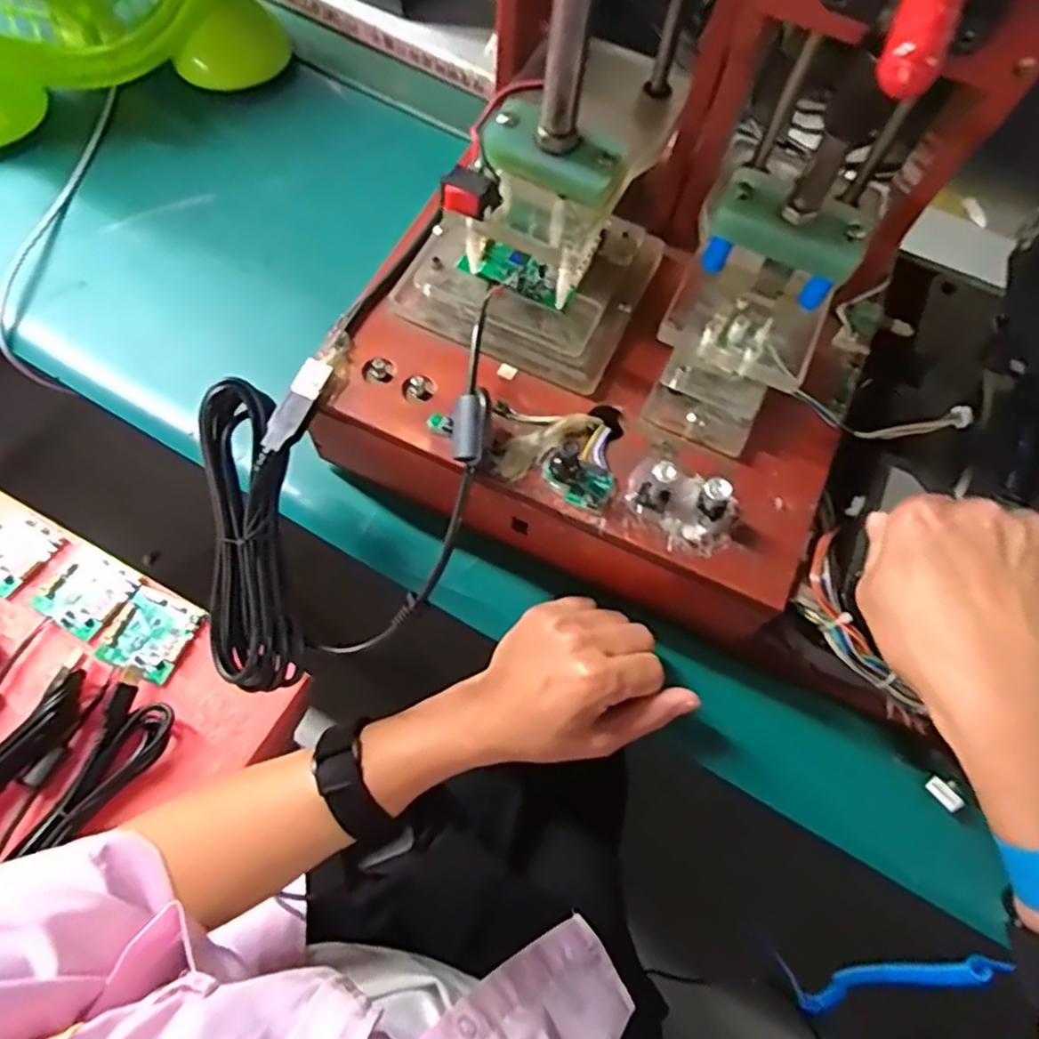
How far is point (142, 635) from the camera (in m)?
0.51
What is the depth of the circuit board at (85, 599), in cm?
52.2
